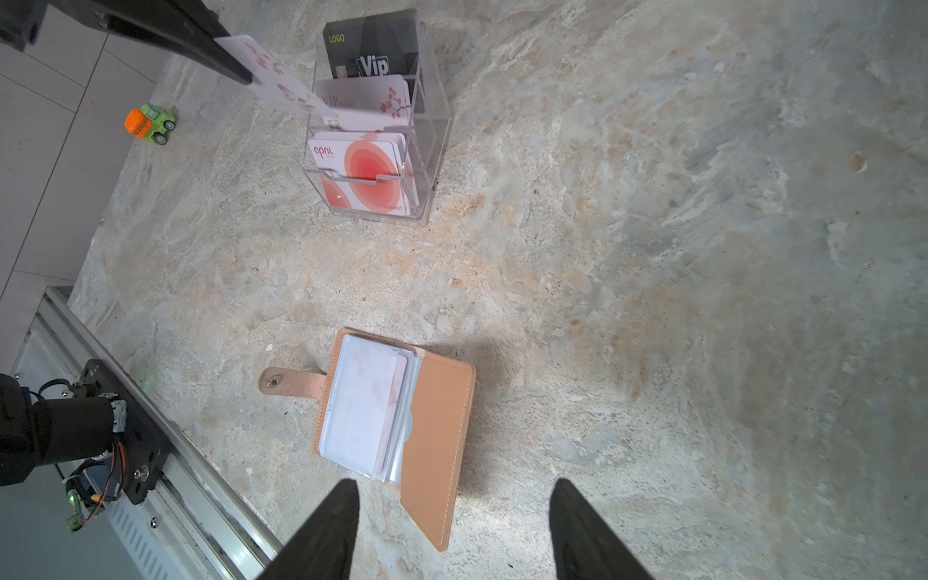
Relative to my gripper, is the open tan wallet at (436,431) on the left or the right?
Left.
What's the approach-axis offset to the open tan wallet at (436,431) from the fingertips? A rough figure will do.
10 centimeters.
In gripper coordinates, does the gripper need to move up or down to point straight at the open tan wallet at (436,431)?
Down.
